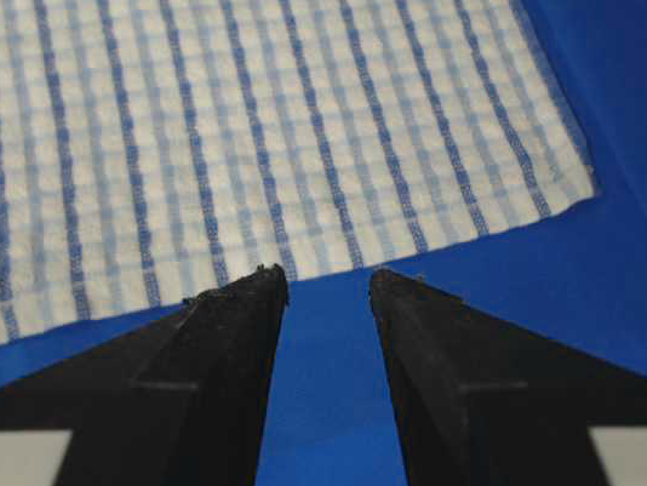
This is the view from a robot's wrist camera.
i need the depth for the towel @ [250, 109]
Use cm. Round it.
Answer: About 34cm.
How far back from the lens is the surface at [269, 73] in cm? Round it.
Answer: About 35cm.
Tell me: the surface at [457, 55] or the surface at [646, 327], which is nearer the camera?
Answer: The surface at [646, 327].
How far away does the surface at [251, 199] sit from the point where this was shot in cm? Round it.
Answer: About 32cm.
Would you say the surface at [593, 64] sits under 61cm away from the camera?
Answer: Yes.
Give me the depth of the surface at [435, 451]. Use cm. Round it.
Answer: About 11cm.
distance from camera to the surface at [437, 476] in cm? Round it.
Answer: About 11cm.
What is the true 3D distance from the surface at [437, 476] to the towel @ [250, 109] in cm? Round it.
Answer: About 25cm.
